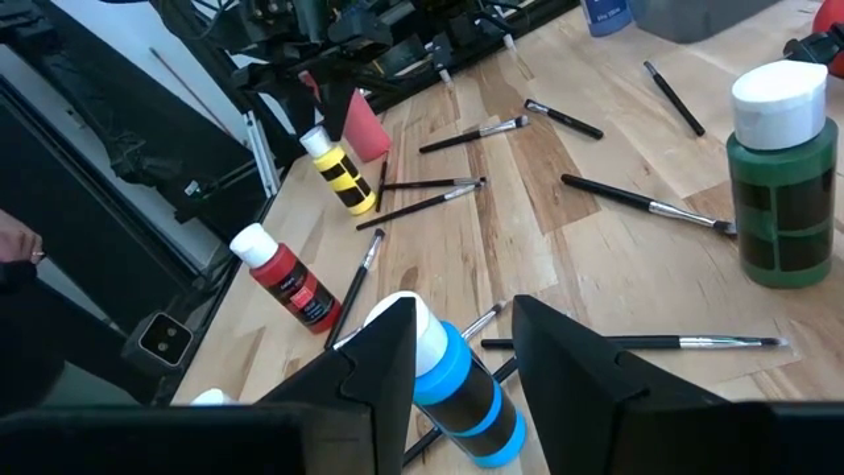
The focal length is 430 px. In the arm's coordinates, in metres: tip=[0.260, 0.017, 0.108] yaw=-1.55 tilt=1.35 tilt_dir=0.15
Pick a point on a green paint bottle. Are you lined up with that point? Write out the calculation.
Green paint bottle: at (781, 144)
Going straight down, the gripper lands: below the picture
Gap right in the picture: about 0.111 m
Gap up in the picture: about 0.070 m
Picture right, in the arm's axes = (cos(yaw), sin(yaw)) = (cos(-1.55), sin(-1.55)) = (0.021, -1.000)
Picture up, in the arm's axes = (-sin(yaw), cos(yaw)) = (1.000, 0.021)
Move = gap right * picture right + gap up * picture up = 0.111 * (0.021, -1.000) + 0.070 * (1.000, 0.021) = (0.072, -0.110) m
Target = tip + move = (0.260, 0.017) + (0.072, -0.110) = (0.332, -0.093) m
Distance to move = sqrt(0.072^2 + (-0.110)^2) = 0.131 m
Lined up (within 0.02 m)? 0.131 >= 0.02, so no
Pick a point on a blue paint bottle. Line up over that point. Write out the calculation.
Blue paint bottle: at (462, 397)
Going straight down, the gripper lands: below the picture
Gap right in the picture: about -0.034 m
Gap up in the picture: about 0.023 m
Picture right, in the arm's axes = (cos(yaw), sin(yaw)) = (cos(-1.55), sin(-1.55)) = (0.021, -1.000)
Picture up, in the arm's axes = (-sin(yaw), cos(yaw)) = (1.000, 0.021)
Move = gap right * picture right + gap up * picture up = -0.034 * (0.021, -1.000) + 0.023 * (1.000, 0.021) = (0.022, 0.034) m
Target = tip + move = (0.260, 0.017) + (0.022, 0.034) = (0.282, 0.051) m
Distance to move = sqrt(0.022^2 + 0.034^2) = 0.040 m
Lined up before the move (within 0.02 m)? 0.040 >= 0.02, so no
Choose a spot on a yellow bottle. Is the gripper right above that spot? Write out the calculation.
Yellow bottle: at (338, 170)
Going straight down, the gripper lands: below the picture
Gap right in the picture: about -0.154 m
Gap up in the picture: about 0.326 m
Picture right, in the arm's axes = (cos(yaw), sin(yaw)) = (cos(-1.55), sin(-1.55)) = (0.021, -1.000)
Picture up, in the arm's axes = (-sin(yaw), cos(yaw)) = (1.000, 0.021)
Move = gap right * picture right + gap up * picture up = -0.154 * (0.021, -1.000) + 0.326 * (1.000, 0.021) = (0.323, 0.161) m
Target = tip + move = (0.260, 0.017) + (0.323, 0.161) = (0.583, 0.178) m
Distance to move = sqrt(0.323^2 + 0.161^2) = 0.361 m
Lined up (within 0.02 m)? 0.361 >= 0.02, so no
